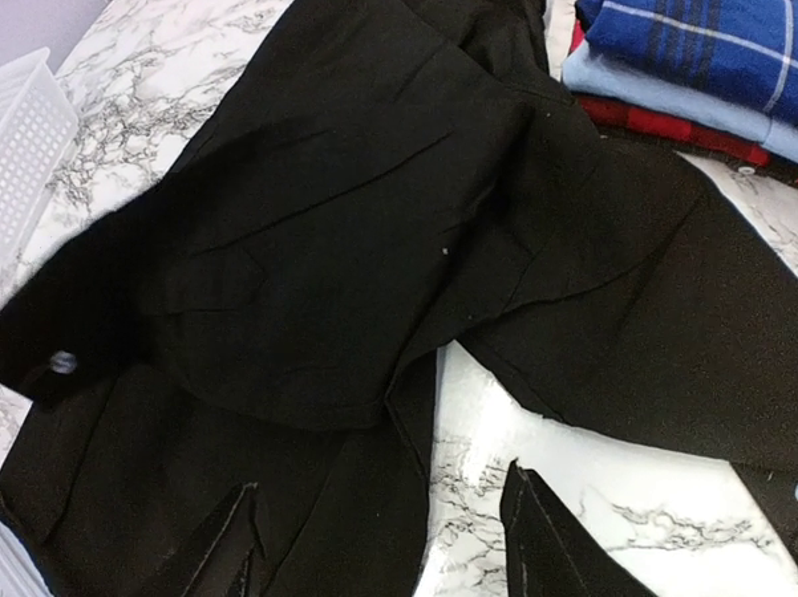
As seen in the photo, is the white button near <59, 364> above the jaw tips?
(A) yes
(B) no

A

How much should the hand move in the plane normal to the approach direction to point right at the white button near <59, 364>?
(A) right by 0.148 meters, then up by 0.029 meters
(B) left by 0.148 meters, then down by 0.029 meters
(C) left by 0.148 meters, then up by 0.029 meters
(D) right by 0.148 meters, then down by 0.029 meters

B

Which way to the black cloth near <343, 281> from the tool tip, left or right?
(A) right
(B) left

B

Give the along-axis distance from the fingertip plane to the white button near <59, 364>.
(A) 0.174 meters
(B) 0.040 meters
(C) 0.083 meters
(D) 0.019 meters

C

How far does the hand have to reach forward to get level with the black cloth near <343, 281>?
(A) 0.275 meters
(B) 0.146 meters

B

